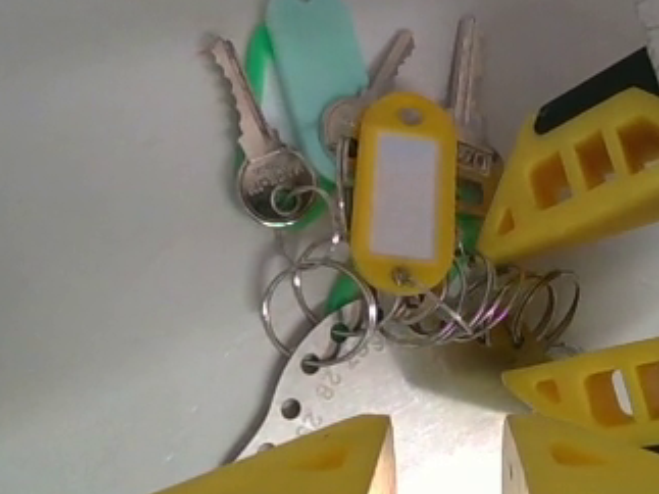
fingertips—the green tag seen at (305, 39) distance?
0.113 metres.
fingertips—the yellow tag seen at (400, 186) distance?
0.085 metres.
